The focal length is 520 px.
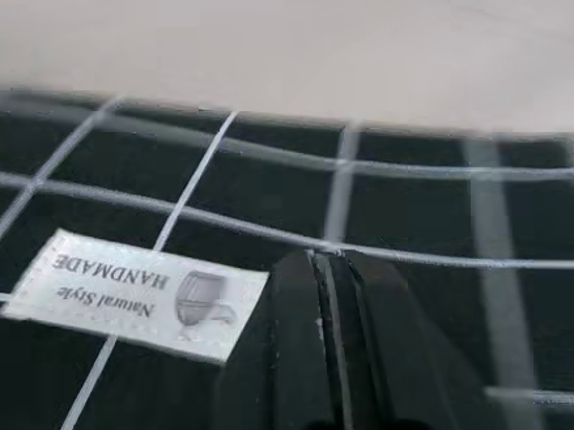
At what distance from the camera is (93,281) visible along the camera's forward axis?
12.5 cm

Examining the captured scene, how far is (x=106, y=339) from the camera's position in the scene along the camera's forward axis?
11.3cm

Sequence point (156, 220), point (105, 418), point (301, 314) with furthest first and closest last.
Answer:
point (156, 220)
point (105, 418)
point (301, 314)

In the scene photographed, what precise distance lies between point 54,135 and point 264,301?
0.135 metres

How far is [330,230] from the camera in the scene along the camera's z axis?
0.141m

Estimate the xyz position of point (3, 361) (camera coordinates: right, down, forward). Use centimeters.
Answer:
(-6.1, 3.2, 10.9)

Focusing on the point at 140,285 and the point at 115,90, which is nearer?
the point at 140,285

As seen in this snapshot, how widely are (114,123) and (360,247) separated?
10.2 centimetres

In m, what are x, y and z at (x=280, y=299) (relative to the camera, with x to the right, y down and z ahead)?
(-0.001, 0.012, 0.073)

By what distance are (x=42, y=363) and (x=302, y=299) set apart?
0.226 ft

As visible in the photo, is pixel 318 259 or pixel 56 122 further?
pixel 56 122

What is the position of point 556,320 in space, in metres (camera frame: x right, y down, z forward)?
(0.061, 0.024, 0.118)

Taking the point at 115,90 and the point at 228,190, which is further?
the point at 115,90

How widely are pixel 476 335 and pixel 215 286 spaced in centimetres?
6.0

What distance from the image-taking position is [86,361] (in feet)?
0.359

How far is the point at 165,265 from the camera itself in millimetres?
129

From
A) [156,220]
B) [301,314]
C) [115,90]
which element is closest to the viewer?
[301,314]

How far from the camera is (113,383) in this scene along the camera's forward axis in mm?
106

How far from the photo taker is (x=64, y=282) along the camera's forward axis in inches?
4.90

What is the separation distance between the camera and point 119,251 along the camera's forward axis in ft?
0.433

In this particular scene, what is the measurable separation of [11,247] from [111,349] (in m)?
0.045

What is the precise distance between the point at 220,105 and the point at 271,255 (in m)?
0.089

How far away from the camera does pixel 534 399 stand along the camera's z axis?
0.340 ft
